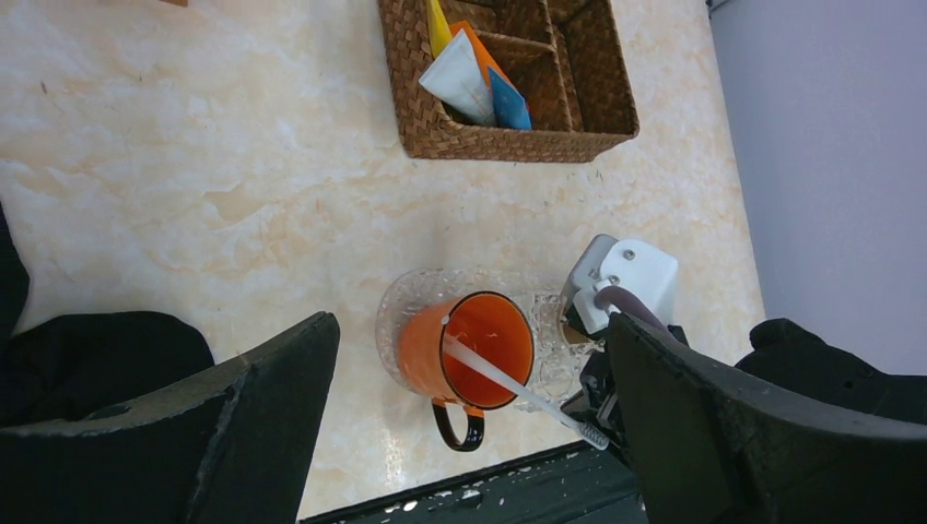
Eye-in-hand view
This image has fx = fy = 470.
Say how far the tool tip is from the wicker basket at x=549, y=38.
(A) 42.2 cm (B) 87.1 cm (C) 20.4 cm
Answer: A
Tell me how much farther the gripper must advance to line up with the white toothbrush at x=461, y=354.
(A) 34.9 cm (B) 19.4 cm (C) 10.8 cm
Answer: C
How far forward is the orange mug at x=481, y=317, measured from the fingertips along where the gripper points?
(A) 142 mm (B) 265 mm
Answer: A
